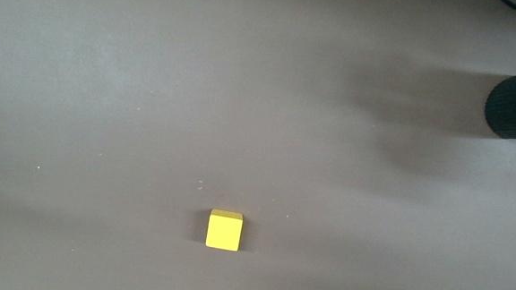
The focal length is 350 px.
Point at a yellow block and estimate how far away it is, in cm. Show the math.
Pixel: (224, 229)
Edges: (221, 248), (227, 212)
Apparent size = sqrt((227 - 221)**2 + (248 - 212)**2) = 36 px
Actual size ~ 5.6 cm
Distance = focal length * actual size / apparent size = 350 * 5.6 / 36 = 54.4 cm
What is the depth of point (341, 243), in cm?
56.6
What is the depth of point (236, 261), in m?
0.575
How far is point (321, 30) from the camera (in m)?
0.519
